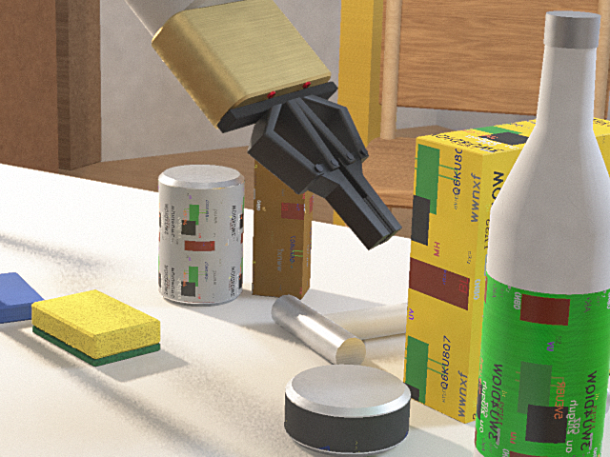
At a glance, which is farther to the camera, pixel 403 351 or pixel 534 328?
pixel 403 351

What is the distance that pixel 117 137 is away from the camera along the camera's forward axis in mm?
4339

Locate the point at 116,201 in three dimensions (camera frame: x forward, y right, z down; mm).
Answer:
(1513, -207, -30)

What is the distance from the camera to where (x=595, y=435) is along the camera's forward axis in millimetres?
804

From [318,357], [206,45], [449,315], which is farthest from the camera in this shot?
[318,357]

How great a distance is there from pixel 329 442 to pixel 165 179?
351mm

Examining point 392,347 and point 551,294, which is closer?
point 551,294

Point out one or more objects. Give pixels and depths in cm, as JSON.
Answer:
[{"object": "sponge", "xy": [96, 327], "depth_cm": 105.1}, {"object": "can", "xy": [200, 234], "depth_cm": 116.1}]

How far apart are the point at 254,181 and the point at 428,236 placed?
0.873 feet

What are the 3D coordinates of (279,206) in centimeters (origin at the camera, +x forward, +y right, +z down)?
(118.9, -2.2, -1.9)

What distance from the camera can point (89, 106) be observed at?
166.41 inches

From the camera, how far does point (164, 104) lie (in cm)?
440.3

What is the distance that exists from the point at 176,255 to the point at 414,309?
267 mm

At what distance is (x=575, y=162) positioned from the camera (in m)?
0.762

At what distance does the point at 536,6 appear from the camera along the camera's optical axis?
2475 mm

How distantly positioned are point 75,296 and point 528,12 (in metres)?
1.548

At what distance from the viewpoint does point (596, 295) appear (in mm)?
773

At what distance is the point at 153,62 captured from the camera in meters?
4.346
